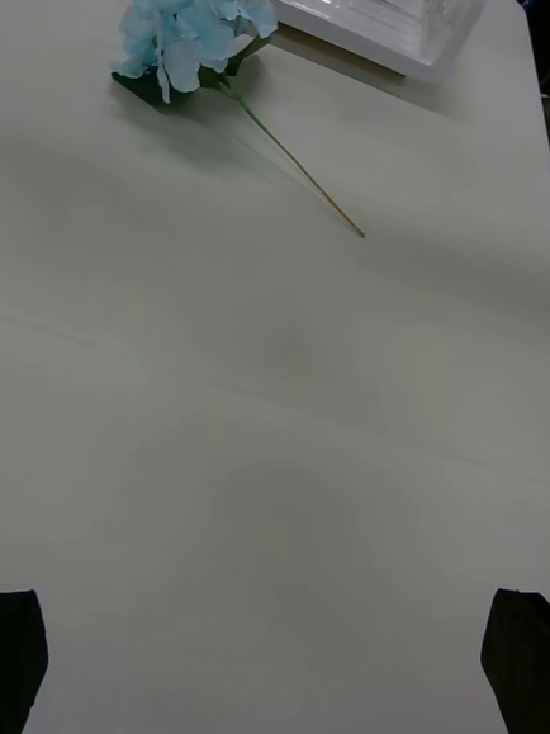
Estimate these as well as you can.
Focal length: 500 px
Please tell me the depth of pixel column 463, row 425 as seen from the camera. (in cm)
approximately 40.2 cm

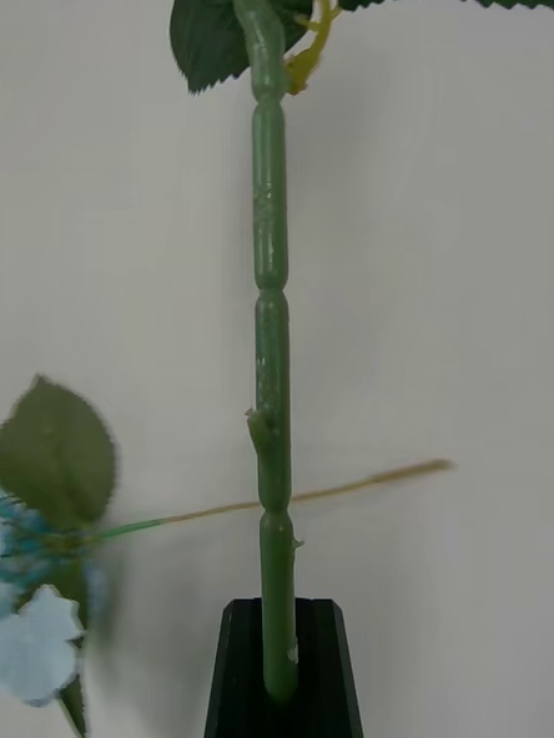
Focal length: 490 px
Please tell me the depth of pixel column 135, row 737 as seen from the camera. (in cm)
approximately 31.0 cm

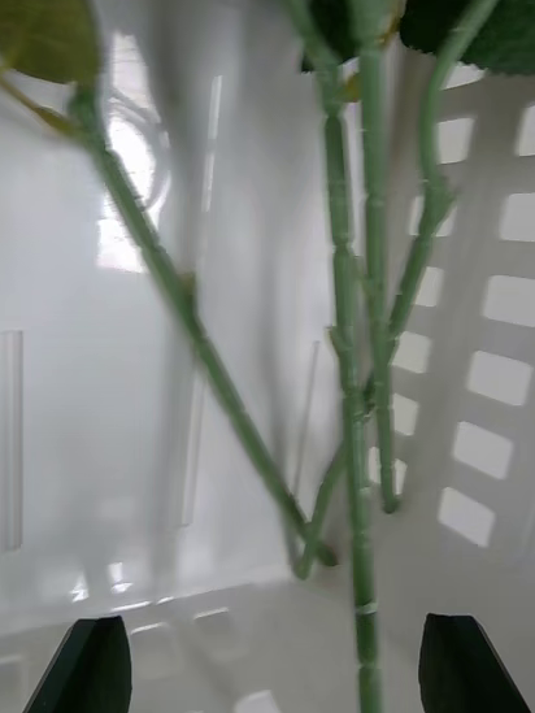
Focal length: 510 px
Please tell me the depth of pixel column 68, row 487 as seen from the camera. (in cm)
approximately 16.8 cm

